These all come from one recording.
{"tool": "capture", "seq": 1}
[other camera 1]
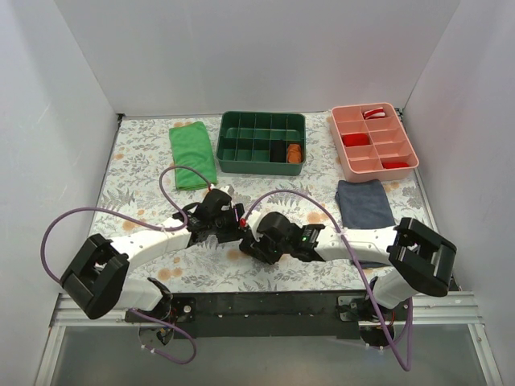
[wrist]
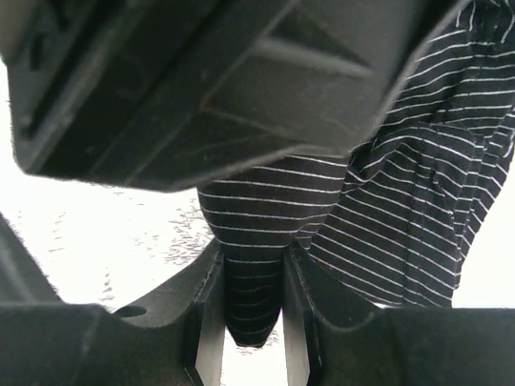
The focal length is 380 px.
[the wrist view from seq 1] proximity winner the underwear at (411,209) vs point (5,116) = the underwear at (411,209)
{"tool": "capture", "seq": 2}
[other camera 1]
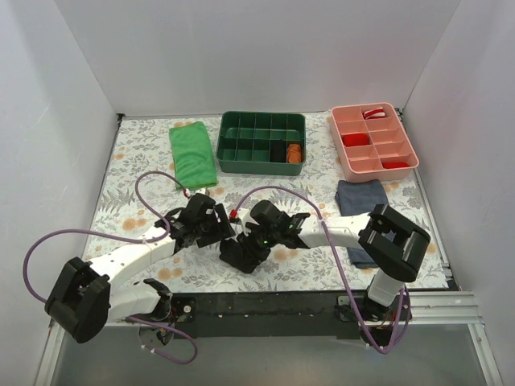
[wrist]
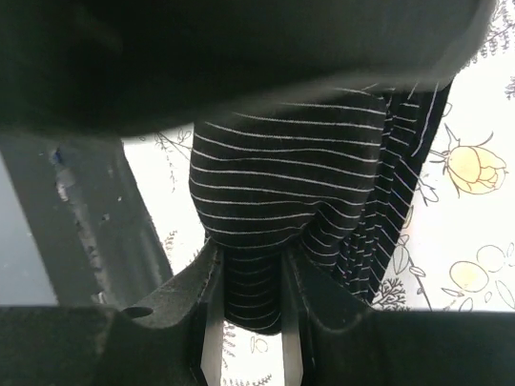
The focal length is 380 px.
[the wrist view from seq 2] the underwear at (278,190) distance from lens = 11 centimetres
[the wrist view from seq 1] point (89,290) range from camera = 18 centimetres
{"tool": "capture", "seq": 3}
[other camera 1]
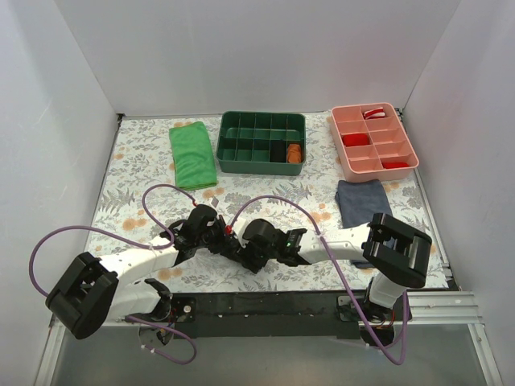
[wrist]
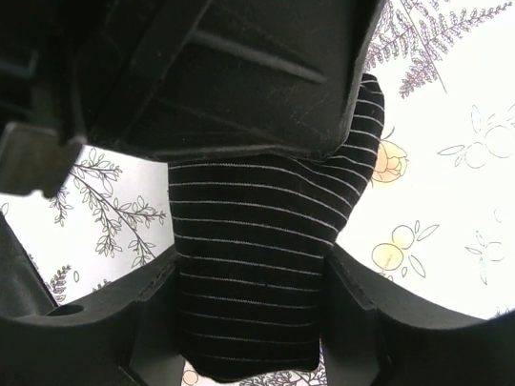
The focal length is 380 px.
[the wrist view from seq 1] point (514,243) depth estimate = 16 centimetres
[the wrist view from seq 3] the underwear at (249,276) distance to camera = 10 centimetres
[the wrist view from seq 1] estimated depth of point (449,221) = 15 centimetres
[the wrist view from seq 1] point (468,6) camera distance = 14 centimetres
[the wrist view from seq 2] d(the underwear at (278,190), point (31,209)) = 23 centimetres
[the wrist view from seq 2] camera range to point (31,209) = 27 centimetres
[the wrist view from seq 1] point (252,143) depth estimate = 7 centimetres
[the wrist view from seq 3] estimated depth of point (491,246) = 15 centimetres
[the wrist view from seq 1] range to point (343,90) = 7 centimetres
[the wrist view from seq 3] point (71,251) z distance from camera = 16 centimetres
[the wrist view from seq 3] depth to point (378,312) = 7 centimetres
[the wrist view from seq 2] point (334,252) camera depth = 13 centimetres
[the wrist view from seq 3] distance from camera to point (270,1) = 6 centimetres
